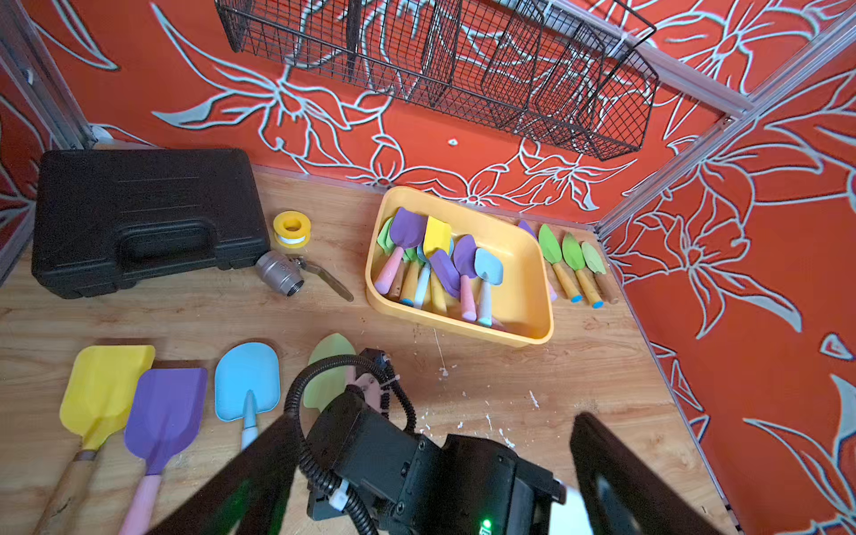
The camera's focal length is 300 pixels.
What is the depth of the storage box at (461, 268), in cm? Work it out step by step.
Physical size ≈ 35.6 cm
Edge pixels: (371, 243), (548, 292)
Size in the image = sqrt((548 - 371)^2 + (292 - 243)^2) = 184 px
Distance = focal length * physical size / size in the image = 300 * 35.6 / 184 = 58.0 cm
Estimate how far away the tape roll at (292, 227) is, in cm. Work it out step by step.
Physical size ≈ 6.2 cm
Edge pixels: (292, 211), (292, 248)
Size in the image = 248 - 211 = 37 px
Distance = focal length * physical size / size in the image = 300 * 6.2 / 37 = 50.3 cm
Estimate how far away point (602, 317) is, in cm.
71.7
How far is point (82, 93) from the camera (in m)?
0.450
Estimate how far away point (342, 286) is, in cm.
50.7
